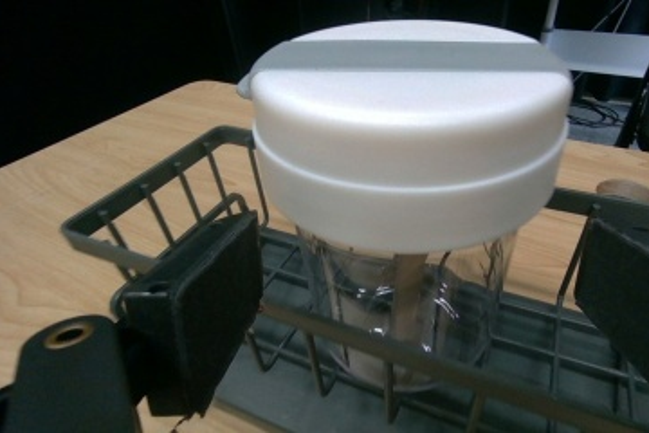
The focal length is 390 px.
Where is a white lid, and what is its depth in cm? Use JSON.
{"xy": [408, 156], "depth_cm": 7.4}
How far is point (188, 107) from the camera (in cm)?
48.9
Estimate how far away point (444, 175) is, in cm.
7.7
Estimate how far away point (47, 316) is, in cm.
23.9
